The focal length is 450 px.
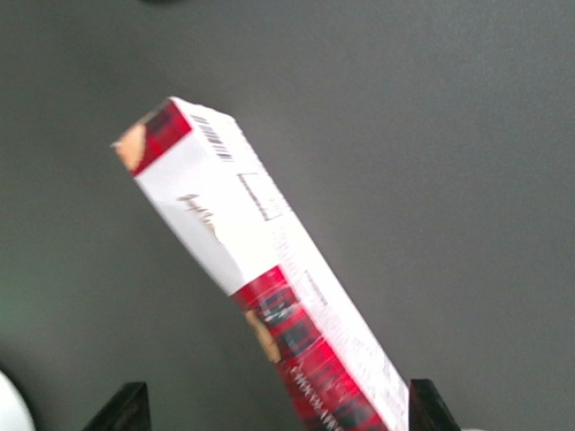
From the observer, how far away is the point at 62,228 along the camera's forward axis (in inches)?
13.41

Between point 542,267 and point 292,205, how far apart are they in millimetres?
161

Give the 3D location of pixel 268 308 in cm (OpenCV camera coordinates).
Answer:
(-0.8, 4.2, 19.8)

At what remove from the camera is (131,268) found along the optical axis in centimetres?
33.1

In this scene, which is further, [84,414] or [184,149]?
[84,414]

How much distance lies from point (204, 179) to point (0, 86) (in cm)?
23.4

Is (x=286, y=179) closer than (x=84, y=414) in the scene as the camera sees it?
Yes

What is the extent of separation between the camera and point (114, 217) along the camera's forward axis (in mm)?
329

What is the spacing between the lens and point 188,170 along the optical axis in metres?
0.198

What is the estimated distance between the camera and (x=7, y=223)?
0.351m

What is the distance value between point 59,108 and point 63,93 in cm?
1.1

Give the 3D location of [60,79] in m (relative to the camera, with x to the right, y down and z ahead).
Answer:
(-0.159, -0.095, 0.325)

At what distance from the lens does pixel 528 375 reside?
0.899ft

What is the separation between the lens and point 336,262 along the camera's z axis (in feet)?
0.967

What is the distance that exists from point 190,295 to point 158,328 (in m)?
0.038

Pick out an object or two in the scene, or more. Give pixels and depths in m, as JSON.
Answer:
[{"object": "box", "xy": [271, 315], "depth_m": 0.198}]

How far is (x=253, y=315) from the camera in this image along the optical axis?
0.201 meters

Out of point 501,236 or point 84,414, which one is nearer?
point 501,236
